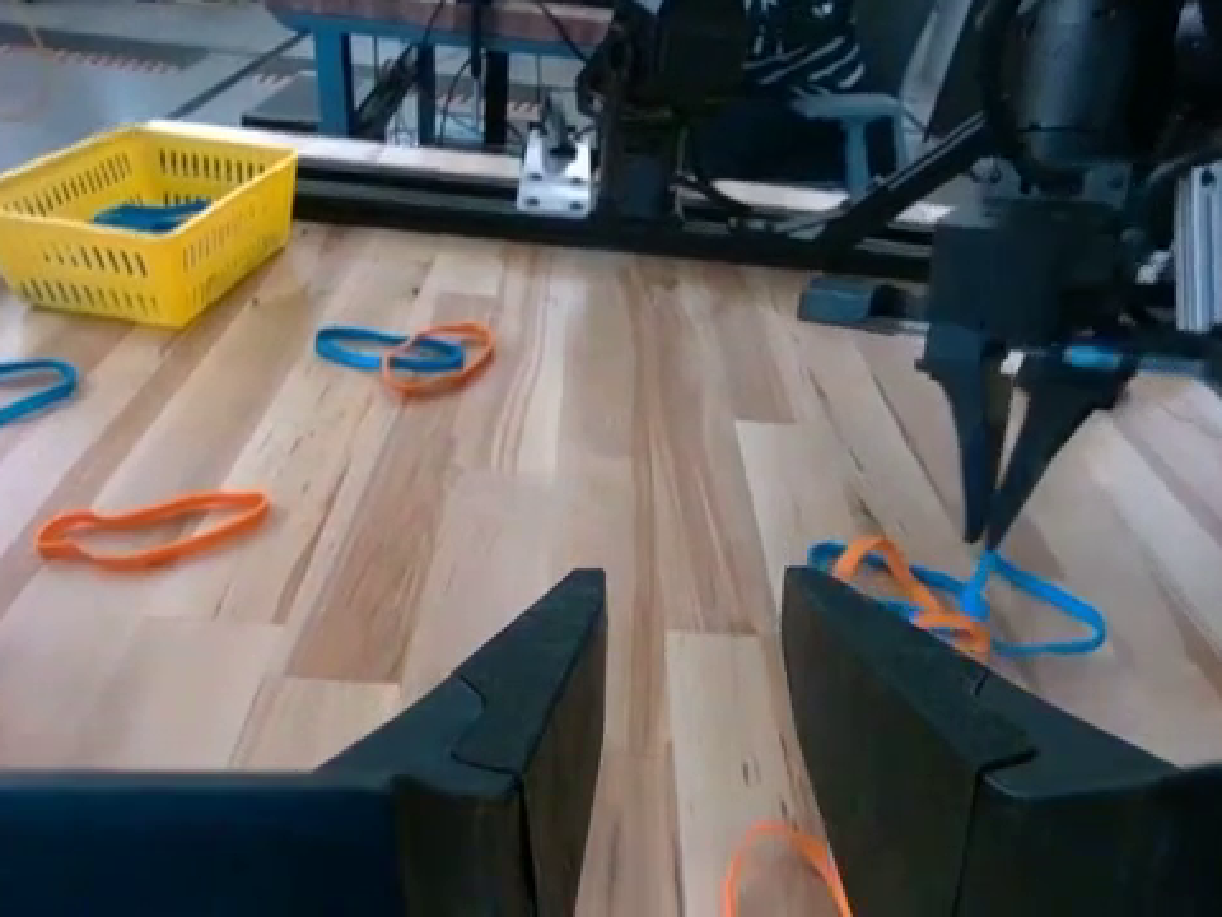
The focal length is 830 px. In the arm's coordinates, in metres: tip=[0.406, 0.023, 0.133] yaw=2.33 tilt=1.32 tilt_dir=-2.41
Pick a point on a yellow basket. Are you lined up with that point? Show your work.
Yellow basket: pixel (90, 268)
Going straight down, the gripper lands: below the picture
Gap right in the picture ≈ -0.266 m
Gap up in the picture ≈ 0.304 m
Picture right, in the arm's axes = (cos(yaw), sin(yaw)) = (cos(2.33), sin(2.33)) = (-0.688, 0.725)
Picture up, in the arm's axes = (-sin(yaw), cos(yaw)) = (-0.725, -0.688)
Move = gap right × picture right + gap up × picture up = -0.266 × (-0.688, 0.725) + 0.304 × (-0.725, -0.688) = (-0.037, -0.402) m
Goal = tip + move = (0.406, 0.023) + (-0.037, -0.402) = (0.369, -0.379) m
Distance to move = √((-0.037)² + (-0.402)²) = 0.404 m
Lined up (within 0.02 m)? 0.404 ≥ 0.02, so no
